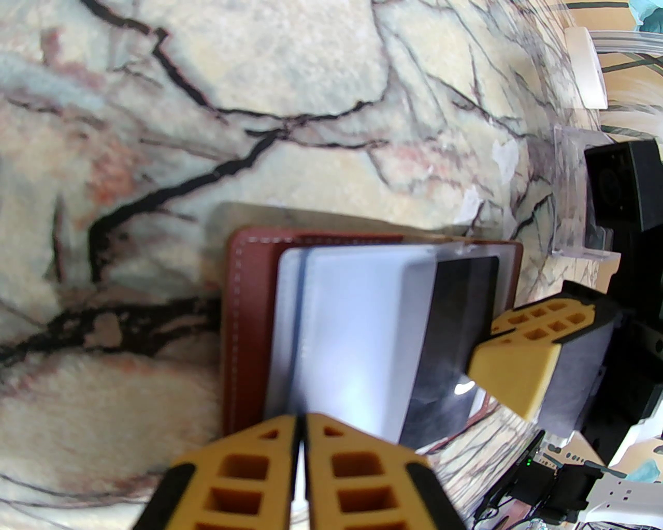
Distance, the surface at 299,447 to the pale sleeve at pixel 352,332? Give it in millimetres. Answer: about 35 millimetres
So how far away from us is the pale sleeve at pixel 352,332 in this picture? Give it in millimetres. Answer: about 93 millimetres
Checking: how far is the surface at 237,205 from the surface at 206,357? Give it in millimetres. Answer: about 38 millimetres
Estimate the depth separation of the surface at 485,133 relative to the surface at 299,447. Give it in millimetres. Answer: about 55 millimetres
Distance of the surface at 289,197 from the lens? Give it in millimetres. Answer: about 87 millimetres
